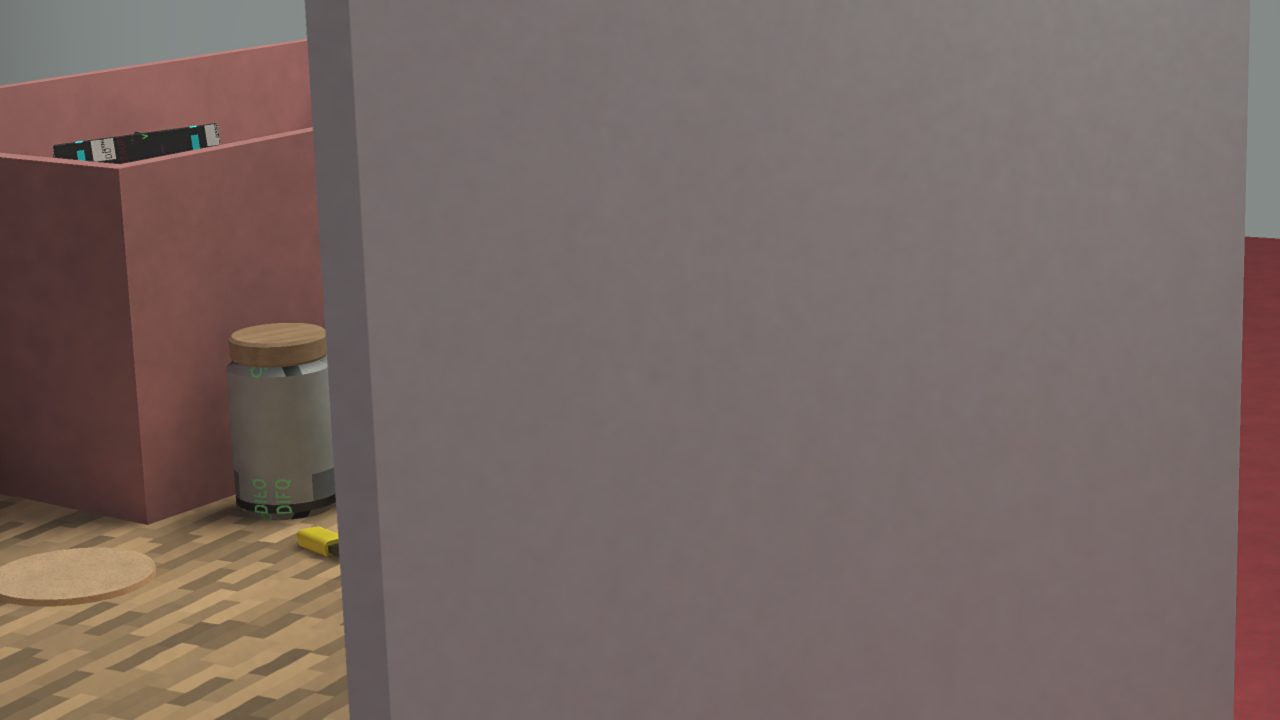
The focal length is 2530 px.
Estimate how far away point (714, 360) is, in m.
1.228
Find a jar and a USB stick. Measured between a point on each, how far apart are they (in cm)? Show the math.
Jar: pixel (281, 421), depth ≈ 152.5 cm
USB stick: pixel (319, 541), depth ≈ 146.9 cm
Gap in the image plane ≈ 7.5 cm
Depth gap = 152.5 - 146.9 = 5.6 cm
Total distance = √(gap in the image plane² + depth gap²) = √(7.5² + 5.6²) = 9.4 cm
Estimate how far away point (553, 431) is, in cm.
109.5
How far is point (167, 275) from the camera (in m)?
1.534
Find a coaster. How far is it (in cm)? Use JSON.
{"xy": [74, 576], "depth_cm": 143.6}
